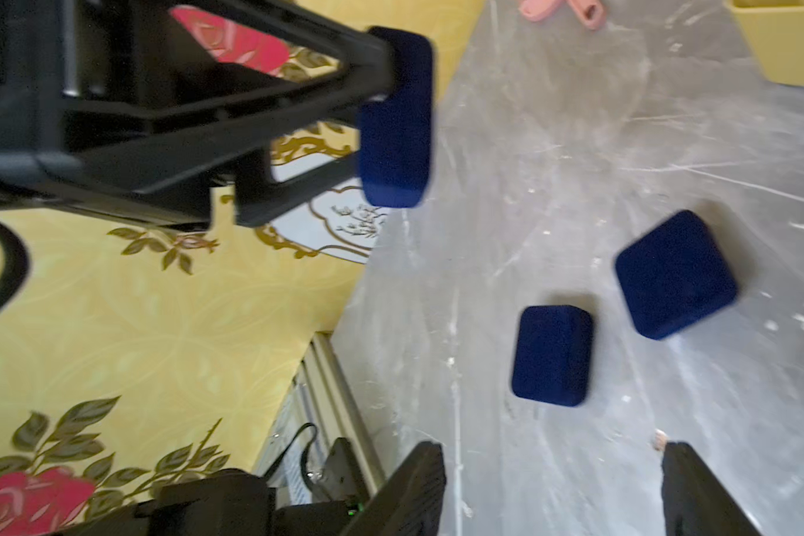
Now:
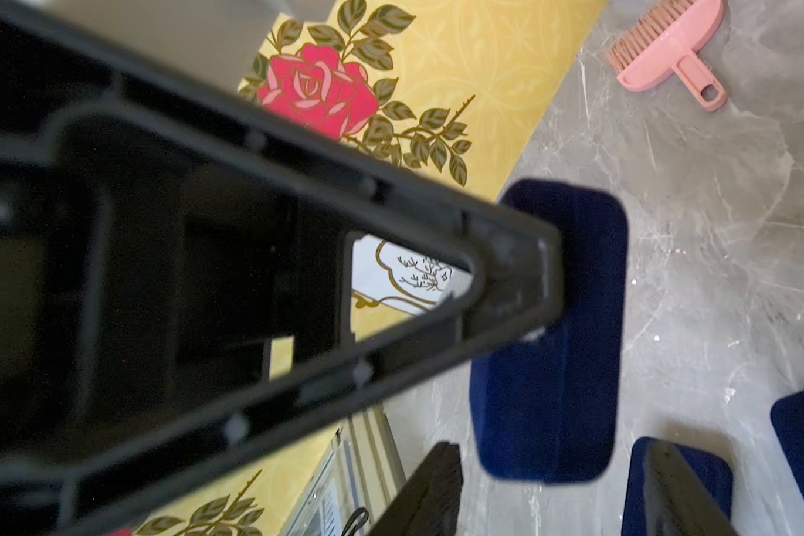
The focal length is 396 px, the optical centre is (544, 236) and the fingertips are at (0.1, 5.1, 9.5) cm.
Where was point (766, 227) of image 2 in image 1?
[628, 123]
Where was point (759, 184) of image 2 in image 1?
[625, 87]
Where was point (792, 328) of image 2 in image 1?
[641, 201]
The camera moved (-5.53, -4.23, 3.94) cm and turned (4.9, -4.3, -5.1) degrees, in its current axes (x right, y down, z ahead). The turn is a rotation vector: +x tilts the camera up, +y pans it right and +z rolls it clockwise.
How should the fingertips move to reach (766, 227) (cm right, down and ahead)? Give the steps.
In image 1: (628, 123)
Lens distortion: small
Without the rotation = (628, 123) rotated by (-4.9, 4.3, 5.1) degrees = (666, 166)
Disparity in x = 666 - 766 = -100 px
Pixels from centre = 666 - 544 = 122 px
Depth = (focal length * move right - pixels from centre * move ahead) / disparity = (396 * (-5.53) - 122 * 3.94) / (-100) = (-2189.88 - 480.68) / (-100) = -2670.56 / (-100) = 26.7 cm
Right of the camera = (x - centre x) * depth / focal length = (766 - 544) * 26.7 / 396 = 15.0 cm
Down from the camera = (y - centre y) * depth / focal length = (227 - 236) * 26.7 / 396 = -0.6 cm
Offset = (right, down, depth) - fingertips = (15.0, -0.6, 26.7) - (0.1, 5.1, 9.5) = (14.9, -5.7, 17.2) cm
Would the fingertips close on that exact spot? no
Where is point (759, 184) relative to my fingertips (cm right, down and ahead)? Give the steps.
In image 1: (625, 87)
Lens distortion: small
Without the rotation = (625, 87) rotated by (-4.9, 4.3, 5.1) degrees = (665, 131)
Disparity in x = 665 - 759 = -94 px
Pixels from centre = 665 - 544 = 121 px
Depth = (focal length * move right - pixels from centre * move ahead) / disparity = (396 * (-5.53) - 121 * 3.94) / (-94) = (-2189.88 - 476.74) / (-94) = -2666.62 / (-94) = 28.4 cm
Right of the camera ≈ 15.4 cm
Down from the camera ≈ -3.5 cm
Offset = (right, down, depth) - fingertips = (15.4, -3.5, 28.4) - (0.1, 5.1, 9.5) = (15.3, -8.6, 18.9) cm
Would the fingertips close on that exact spot? no
